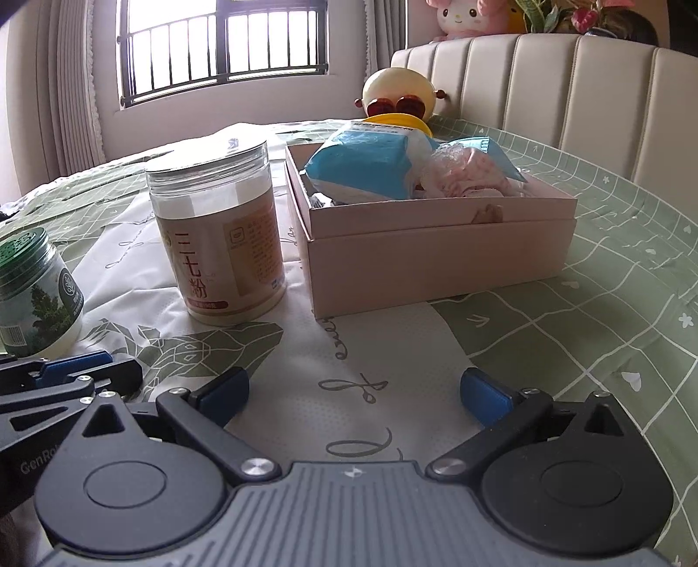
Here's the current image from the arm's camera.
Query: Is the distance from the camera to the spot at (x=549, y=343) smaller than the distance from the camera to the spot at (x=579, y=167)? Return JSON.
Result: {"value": true}
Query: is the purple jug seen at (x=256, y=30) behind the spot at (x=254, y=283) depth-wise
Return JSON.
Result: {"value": null}
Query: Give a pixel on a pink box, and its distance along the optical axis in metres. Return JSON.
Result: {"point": [441, 244], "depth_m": 0.178}
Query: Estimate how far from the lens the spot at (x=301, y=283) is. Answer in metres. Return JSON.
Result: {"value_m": 0.218}
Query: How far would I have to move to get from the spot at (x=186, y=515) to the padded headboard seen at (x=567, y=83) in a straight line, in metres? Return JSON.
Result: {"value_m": 0.772}
